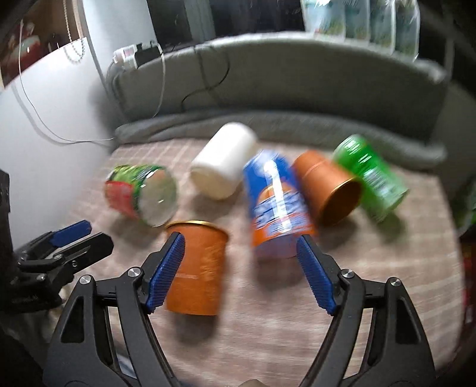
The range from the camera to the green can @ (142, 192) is 7.8 in.
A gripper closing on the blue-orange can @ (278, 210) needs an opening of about 2.2 in.
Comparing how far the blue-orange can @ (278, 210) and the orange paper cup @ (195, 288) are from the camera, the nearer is the orange paper cup.
